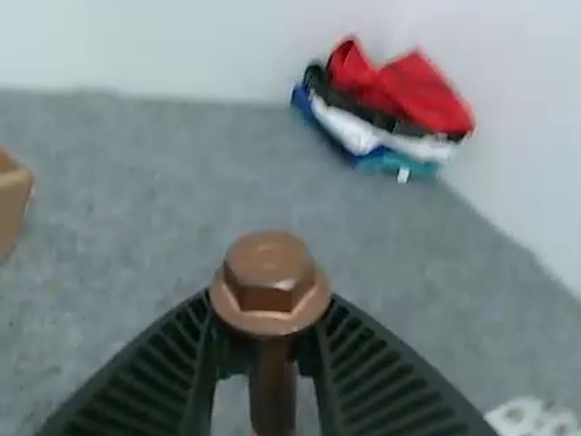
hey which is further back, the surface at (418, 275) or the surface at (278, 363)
the surface at (418, 275)
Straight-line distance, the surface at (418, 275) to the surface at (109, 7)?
around 0.366m
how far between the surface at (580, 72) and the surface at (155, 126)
around 0.446m
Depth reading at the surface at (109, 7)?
around 0.544m
